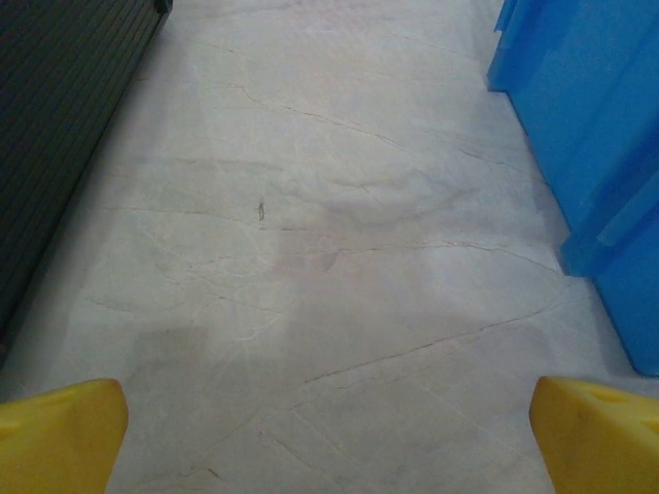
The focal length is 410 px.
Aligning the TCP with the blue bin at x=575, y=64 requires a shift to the right.
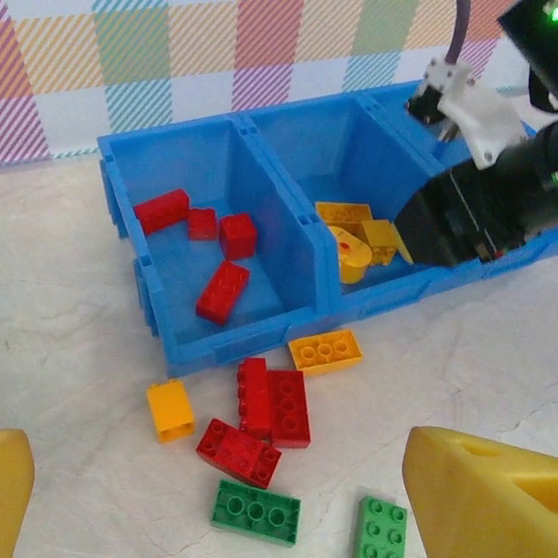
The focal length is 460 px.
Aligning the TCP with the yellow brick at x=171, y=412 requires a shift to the left.
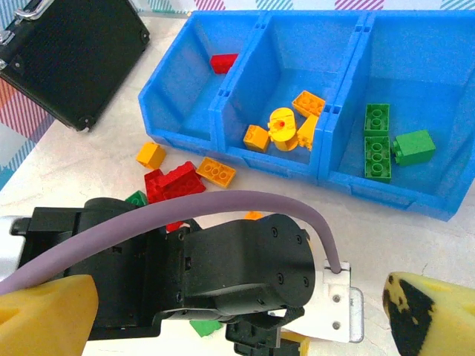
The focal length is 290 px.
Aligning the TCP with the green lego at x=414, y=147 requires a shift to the right.
